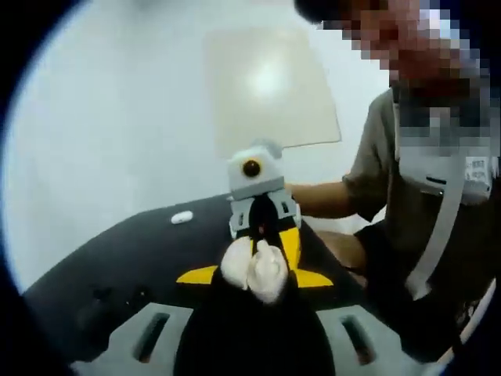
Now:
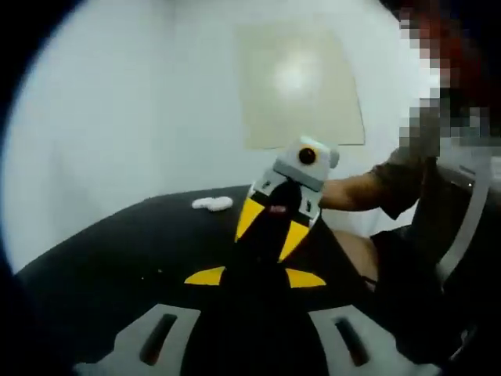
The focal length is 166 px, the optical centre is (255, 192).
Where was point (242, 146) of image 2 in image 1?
[215, 155]
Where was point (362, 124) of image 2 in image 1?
[336, 121]
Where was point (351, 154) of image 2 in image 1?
[329, 151]
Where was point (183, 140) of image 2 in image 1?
[156, 154]
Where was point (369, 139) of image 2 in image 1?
[344, 135]
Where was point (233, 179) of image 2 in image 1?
[209, 190]
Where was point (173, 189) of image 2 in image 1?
[150, 205]
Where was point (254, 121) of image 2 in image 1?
[226, 128]
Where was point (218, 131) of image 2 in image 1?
[190, 142]
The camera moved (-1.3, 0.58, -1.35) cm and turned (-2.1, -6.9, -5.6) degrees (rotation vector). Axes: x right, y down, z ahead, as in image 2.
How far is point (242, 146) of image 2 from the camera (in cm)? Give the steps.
Match in image 1: (215, 155)
Lens distortion: small
Without the rotation = (215, 155) rotated by (2.1, 6.9, 5.6) degrees = (239, 147)
Shift in x = 239 - 242 = -3 px, too small to triangulate
Depth ~ 69.6 cm
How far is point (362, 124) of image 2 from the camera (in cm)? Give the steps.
Match in image 1: (336, 121)
Lens distortion: too large to triangulate
Depth ~ 65.0 cm
